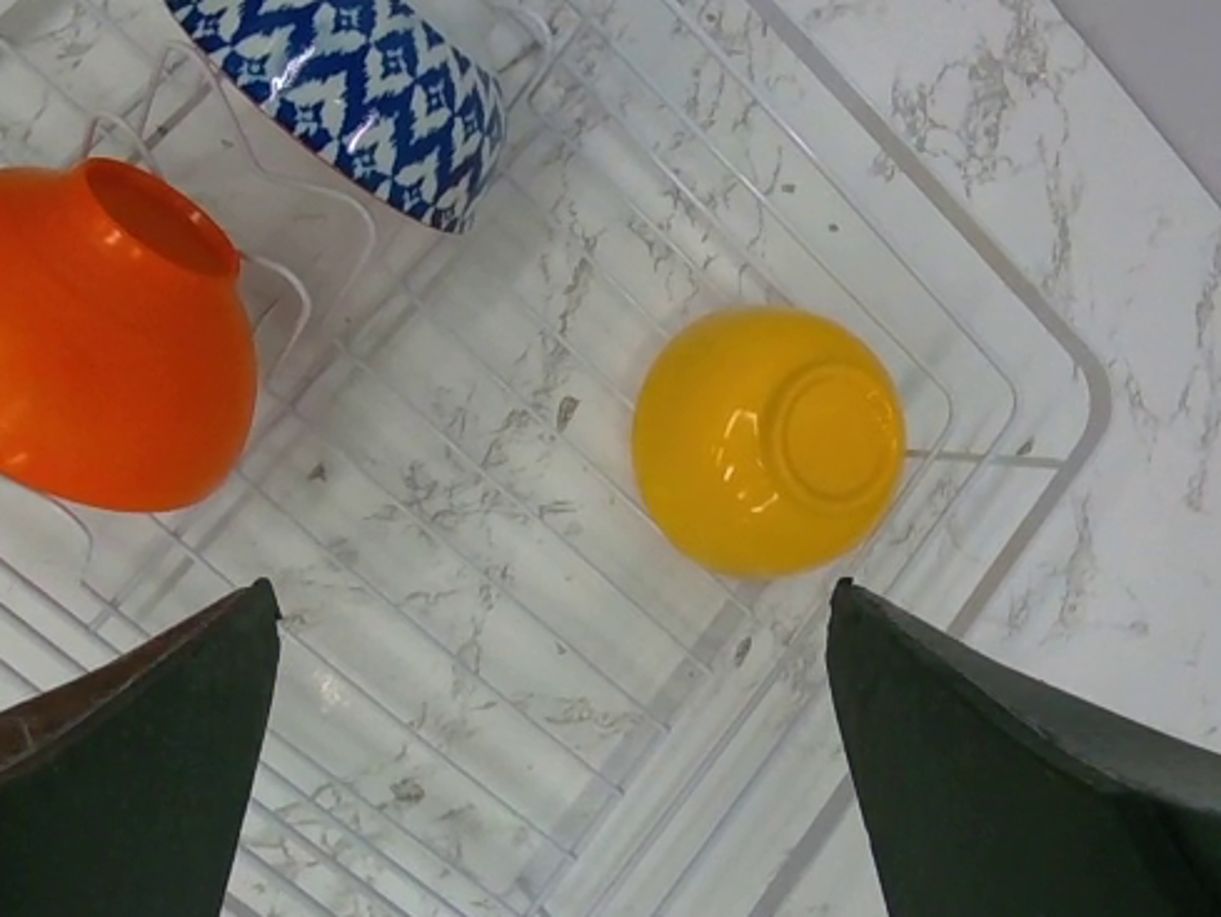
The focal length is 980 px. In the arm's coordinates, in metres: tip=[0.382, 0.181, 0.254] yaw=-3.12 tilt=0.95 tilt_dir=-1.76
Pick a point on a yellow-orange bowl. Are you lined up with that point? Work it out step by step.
Yellow-orange bowl: pixel (770, 421)
Going straight down, the gripper lands at: (382, 567)
Error right in the picture ≈ 0.125 m
Error up in the picture ≈ 0.052 m
Picture right, in the arm's axes = (cos(yaw), sin(yaw)) = (cos(-3.12), sin(-3.12)) = (-1.000, -0.022)
Picture up, in the arm's axes = (-sin(yaw), cos(yaw)) = (0.022, -1.000)
Move = error right × picture right + error up × picture up = 0.125 × (-1.000, -0.022) + 0.052 × (0.022, -1.000) = (-0.124, -0.055) m
New position = tip + move = (0.382, 0.181) + (-0.124, -0.055) = (0.258, 0.126) m
Distance to move = √((-0.124)² + (-0.055)²) = 0.136 m
Lined up (within 0.02 m)? 0.136 ≥ 0.02, so no
